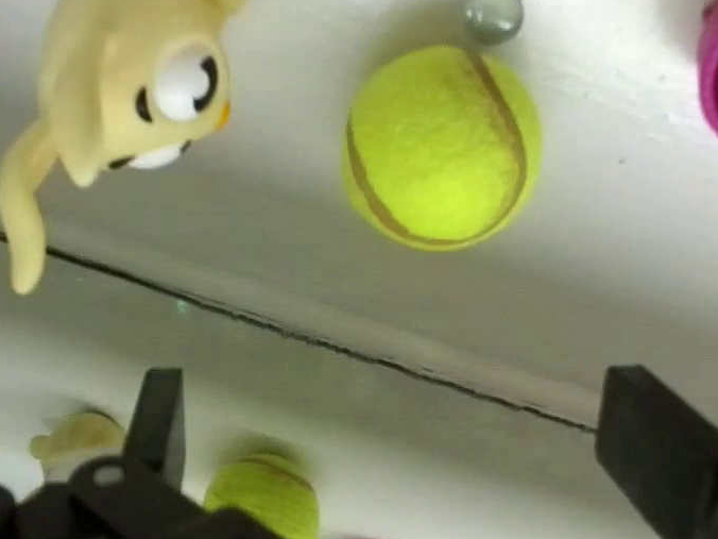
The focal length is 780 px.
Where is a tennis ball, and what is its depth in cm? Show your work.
Pixel: (441, 133)
Opposite edges: (414, 246), (468, 55)
Span in the image = √((468 − 414)² + (246 − 55)²) = 198 px
Actual span ≈ 5.9 cm
Depth = focal length × actual span / span in the image = 780 × 5.9 / 198 = 23.2 cm
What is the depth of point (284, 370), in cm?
39.4
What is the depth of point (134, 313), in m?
0.388
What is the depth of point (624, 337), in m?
0.340
